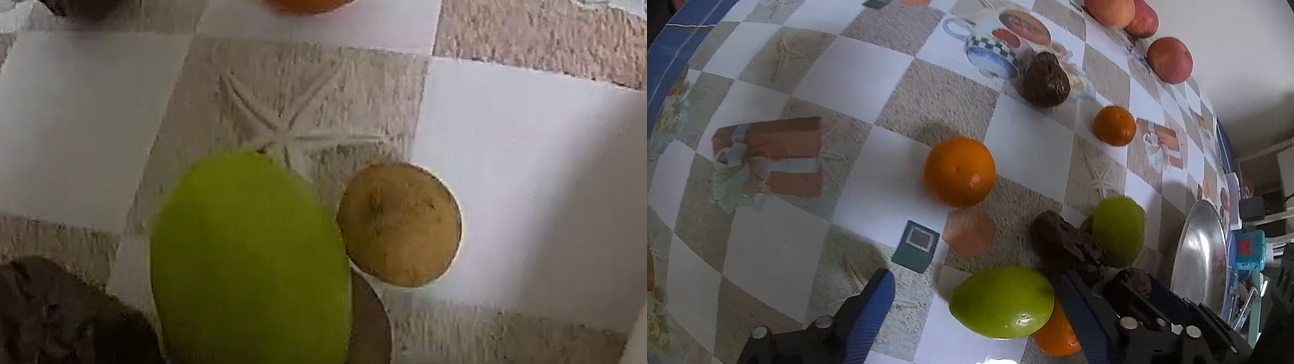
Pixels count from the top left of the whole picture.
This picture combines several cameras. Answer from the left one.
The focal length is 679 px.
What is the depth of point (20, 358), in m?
0.126
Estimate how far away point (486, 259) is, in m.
0.146
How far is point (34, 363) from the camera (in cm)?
12.5
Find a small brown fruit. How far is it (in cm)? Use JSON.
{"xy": [398, 222], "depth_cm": 13.1}
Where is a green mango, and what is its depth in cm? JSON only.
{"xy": [248, 280], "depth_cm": 11.8}
